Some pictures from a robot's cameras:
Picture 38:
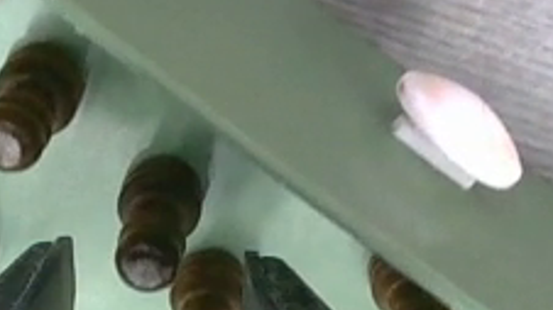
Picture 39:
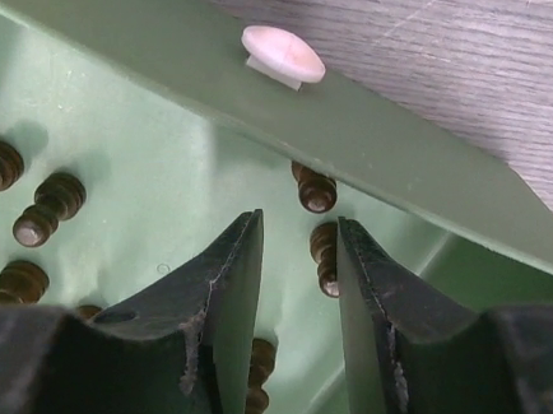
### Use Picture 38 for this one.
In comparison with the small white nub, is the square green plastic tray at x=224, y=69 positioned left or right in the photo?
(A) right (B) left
(B) left

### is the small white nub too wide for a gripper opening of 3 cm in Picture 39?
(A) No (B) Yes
(A) No

